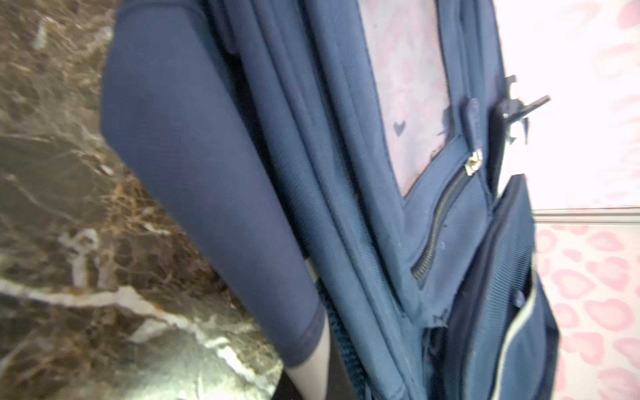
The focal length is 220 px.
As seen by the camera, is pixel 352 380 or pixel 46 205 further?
pixel 352 380

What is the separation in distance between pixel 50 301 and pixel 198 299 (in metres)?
0.05

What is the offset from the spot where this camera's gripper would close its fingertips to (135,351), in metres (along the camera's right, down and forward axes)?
(-0.074, 0.010, 0.001)

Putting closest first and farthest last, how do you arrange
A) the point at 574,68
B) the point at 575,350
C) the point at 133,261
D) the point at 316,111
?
the point at 316,111
the point at 133,261
the point at 574,68
the point at 575,350

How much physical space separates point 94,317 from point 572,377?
2.991ft

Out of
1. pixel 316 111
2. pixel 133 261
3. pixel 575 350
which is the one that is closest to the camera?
pixel 316 111

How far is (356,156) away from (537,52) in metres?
0.49

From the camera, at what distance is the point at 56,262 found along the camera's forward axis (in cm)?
8.3

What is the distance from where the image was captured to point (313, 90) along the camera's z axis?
7.5cm

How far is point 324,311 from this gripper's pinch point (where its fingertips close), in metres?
0.02

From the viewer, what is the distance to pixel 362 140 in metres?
0.08

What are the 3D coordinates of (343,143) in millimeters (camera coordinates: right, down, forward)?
(12, -19, 82)

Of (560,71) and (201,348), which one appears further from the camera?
(560,71)

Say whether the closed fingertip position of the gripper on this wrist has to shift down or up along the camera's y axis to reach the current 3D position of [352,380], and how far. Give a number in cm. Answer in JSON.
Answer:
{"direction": "down", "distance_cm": 2.9}

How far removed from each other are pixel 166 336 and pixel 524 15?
539mm

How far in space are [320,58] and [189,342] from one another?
130 millimetres

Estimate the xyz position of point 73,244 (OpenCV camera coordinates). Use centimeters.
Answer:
(-9.1, 1.6, 8.6)

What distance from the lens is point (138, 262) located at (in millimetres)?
98

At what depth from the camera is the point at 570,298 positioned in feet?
1.93

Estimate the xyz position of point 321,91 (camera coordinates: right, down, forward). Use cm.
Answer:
(0.3, -3.5, 7.7)

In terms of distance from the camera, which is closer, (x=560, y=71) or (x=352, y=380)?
(x=352, y=380)

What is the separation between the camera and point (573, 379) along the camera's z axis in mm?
533

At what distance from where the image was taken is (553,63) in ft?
1.19

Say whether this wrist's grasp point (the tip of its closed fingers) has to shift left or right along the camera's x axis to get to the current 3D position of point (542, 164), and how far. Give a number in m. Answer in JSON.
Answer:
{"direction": "right", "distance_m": 0.555}

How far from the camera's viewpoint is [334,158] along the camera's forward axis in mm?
79

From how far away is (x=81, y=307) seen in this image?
8.6 centimetres

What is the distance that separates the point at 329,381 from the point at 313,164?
0.06 metres
